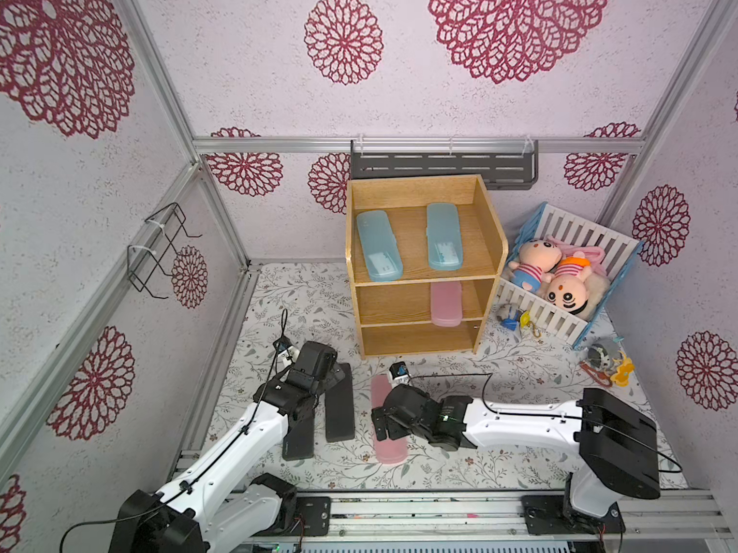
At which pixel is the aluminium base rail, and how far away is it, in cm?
(387, 518), 77.0 cm
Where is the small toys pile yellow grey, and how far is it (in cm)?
(604, 369), 96.4 cm
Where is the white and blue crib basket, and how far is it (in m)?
(561, 266), 1.046 m
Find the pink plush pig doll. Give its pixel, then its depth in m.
(537, 257), 1.050 m
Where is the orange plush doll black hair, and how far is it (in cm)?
(572, 287), 98.5 cm
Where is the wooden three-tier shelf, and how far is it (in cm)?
(394, 319), 87.7 cm
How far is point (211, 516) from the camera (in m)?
0.442
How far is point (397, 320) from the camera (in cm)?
87.7
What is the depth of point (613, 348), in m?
0.950
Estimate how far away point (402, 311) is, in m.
0.891
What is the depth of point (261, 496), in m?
0.617
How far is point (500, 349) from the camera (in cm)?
102.4
